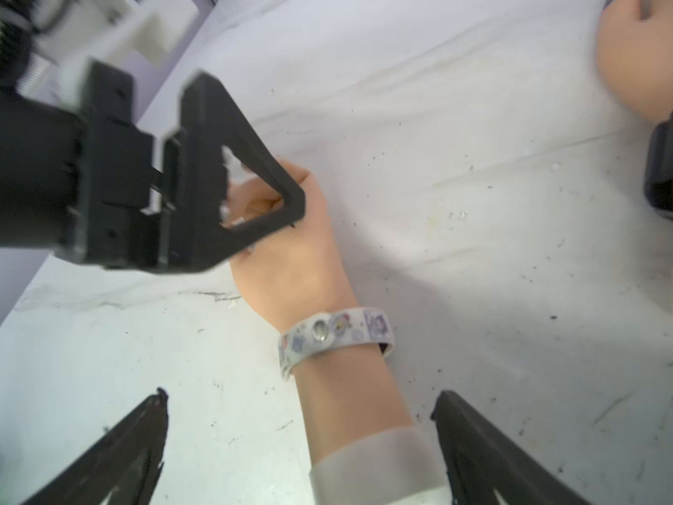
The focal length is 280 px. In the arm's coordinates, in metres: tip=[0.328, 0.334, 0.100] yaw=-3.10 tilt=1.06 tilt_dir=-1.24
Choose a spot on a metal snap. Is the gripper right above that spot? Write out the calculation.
Metal snap: pixel (320, 329)
Going straight down, the gripper lands at: (365, 416)
Offset right in the image ≈ -0.006 m
Offset up in the image ≈ 0.034 m
Image right, in the arm's axes = (cos(yaw), sin(yaw)) = (cos(-3.10), sin(-3.10)) = (-0.999, -0.042)
Image up, in the arm's axes = (-sin(yaw), cos(yaw)) = (0.042, -0.999)
Move = offset right × image right + offset up × image up = -0.006 × (-0.999, -0.042) + 0.034 × (0.042, -0.999) = (0.007, -0.034) m
New position = tip + move = (0.328, 0.334) + (0.007, -0.034) = (0.335, 0.300) m
Distance to move = √(0.007² + (-0.034)²) = 0.035 m
Lined up (within 0.02 m)? 0.035 ≥ 0.02, so no
